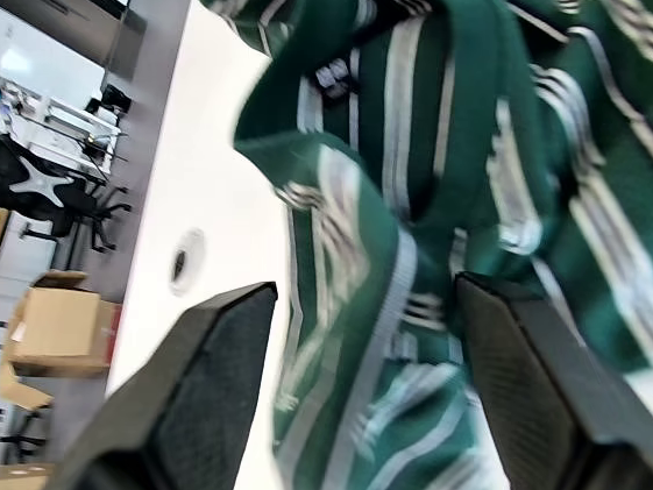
(1) the depth at pixel (427, 149)?
[A] 12 cm
[B] 2 cm
[C] 4 cm
[D] 7 cm
Solution: [A] 12 cm
(2) the depth at pixel (402, 310)?
[A] 9 cm
[B] 4 cm
[C] 20 cm
Solution: [A] 9 cm
(3) the depth at the T-shirt at (477, 149)?
[A] 11 cm
[B] 20 cm
Solution: [A] 11 cm
(4) the depth at pixel (418, 350)?
[A] 10 cm
[B] 5 cm
Solution: [A] 10 cm
(5) the depth at pixel (205, 378)?
[A] 3 cm
[B] 6 cm
Solution: [B] 6 cm
(6) the depth at pixel (526, 320)?
[A] 6 cm
[B] 4 cm
Solution: [A] 6 cm
(7) Please tell me the depth of pixel (410, 22) as seen from the camera.
[A] 20 cm
[B] 12 cm
Solution: [B] 12 cm
(8) Could you estimate how far pixel (227, 483) is from the camera?
[A] 15 cm
[B] 32 cm
[C] 7 cm
Solution: [C] 7 cm
